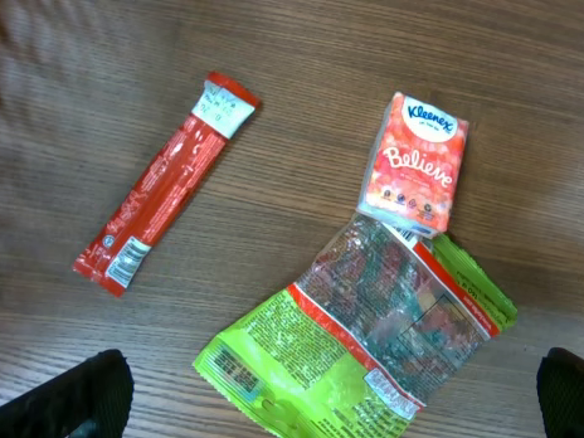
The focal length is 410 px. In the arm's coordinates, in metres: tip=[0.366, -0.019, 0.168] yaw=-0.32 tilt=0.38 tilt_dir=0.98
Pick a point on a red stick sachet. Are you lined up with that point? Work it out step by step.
Red stick sachet: at (107, 262)
Spot straight below the gripper: (306, 253)
Error right in the picture ≈ -0.123 m
Error up in the picture ≈ -0.003 m
Picture right, in the arm's axes = (cos(yaw), sin(yaw)) = (cos(-0.32), sin(-0.32)) = (0.949, -0.315)
Picture up, in the arm's axes = (-sin(yaw), cos(yaw)) = (0.315, 0.949)
Move = error right × picture right + error up × picture up = -0.123 × (0.949, -0.315) + (-0.003) × (0.315, 0.949) = (-0.118, 0.036) m
Target = tip + move = (0.366, -0.019) + (-0.118, 0.036) = (0.248, 0.017) m
Distance to move = √((-0.118)² + 0.036²) = 0.123 m
Lined up (within 0.02 m)? 0.123 ≥ 0.02, so no
